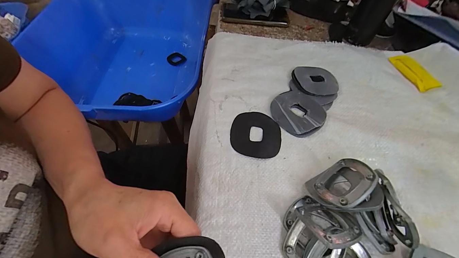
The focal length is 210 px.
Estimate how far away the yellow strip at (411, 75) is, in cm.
42.7
